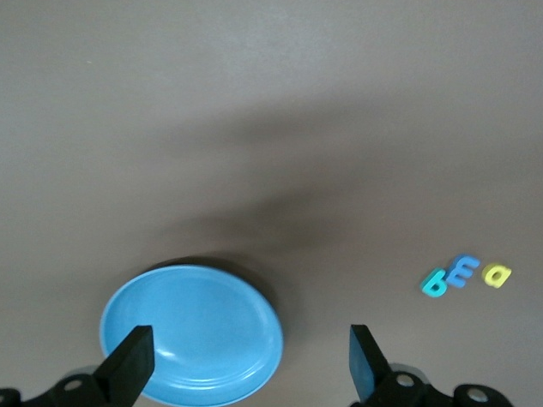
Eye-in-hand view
Prompt: Roughly how far is the spot at column 332, row 395 from the yellow letter near column 496, row 274 in the actual scene? Round it.
Response: About 10 inches

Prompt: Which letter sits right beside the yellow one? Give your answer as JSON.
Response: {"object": "blue letter", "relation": "next to", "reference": "yellow letter"}

Prompt: What's the z-distance of the spot at column 131, row 118 from the camera? Round it.
Response: About 12 inches

Prompt: Can you tell how far the blue plate near column 192, row 336 is from the camera? Round it.
Response: About 15 inches

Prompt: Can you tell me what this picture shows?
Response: A round blue plate and three small colourful letters lie on a plain greyish surface, with two dark gripper fingers reaching in from the bottom edge.

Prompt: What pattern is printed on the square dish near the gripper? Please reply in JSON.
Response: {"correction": "The dish is round, not square", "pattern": "none visible, it is plain"}

Prompt: Can you see whether the yellow letter near column 496, row 274 or the spot at column 153, row 129 is farther from the camera?
Response: The yellow letter near column 496, row 274

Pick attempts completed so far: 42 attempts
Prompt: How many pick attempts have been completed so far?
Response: 42 attempts

